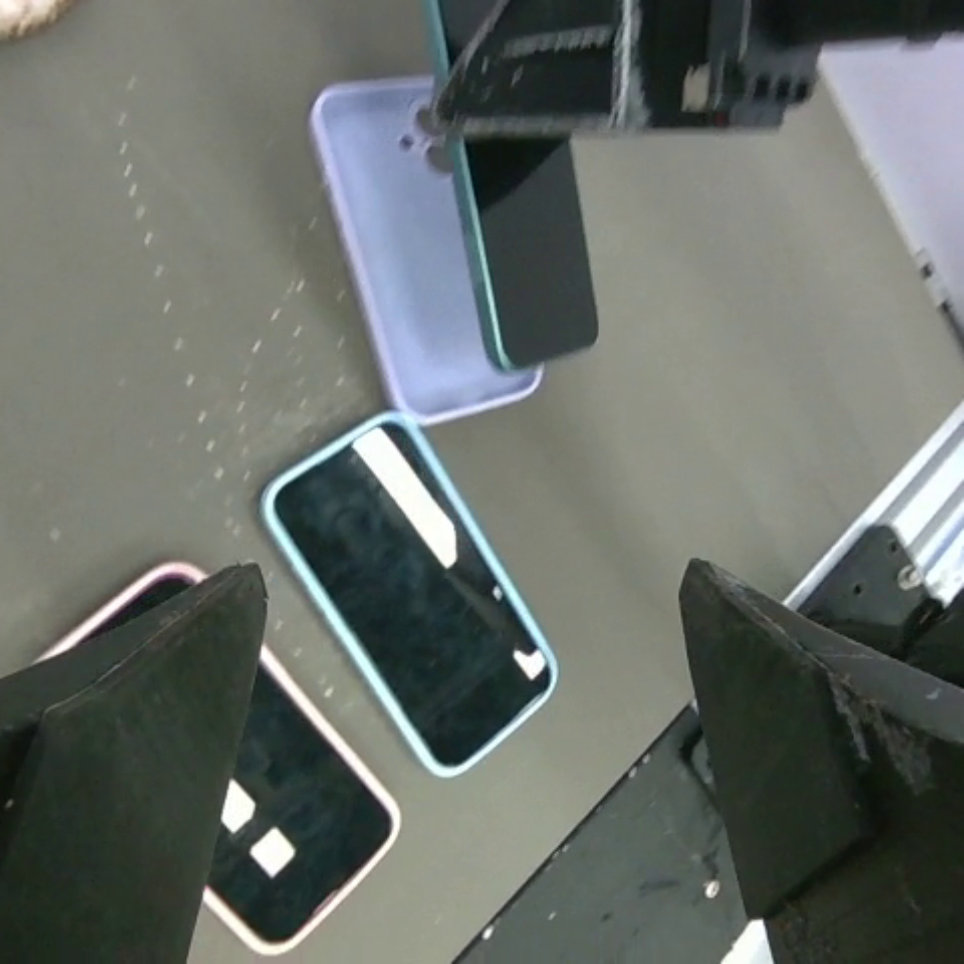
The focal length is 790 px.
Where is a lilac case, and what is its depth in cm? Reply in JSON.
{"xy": [394, 201], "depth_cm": 35.8}
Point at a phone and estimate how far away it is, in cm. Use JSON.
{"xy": [370, 523], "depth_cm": 33.6}
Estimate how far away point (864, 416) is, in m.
0.482
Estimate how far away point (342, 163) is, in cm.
34.8
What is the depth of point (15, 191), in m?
0.293
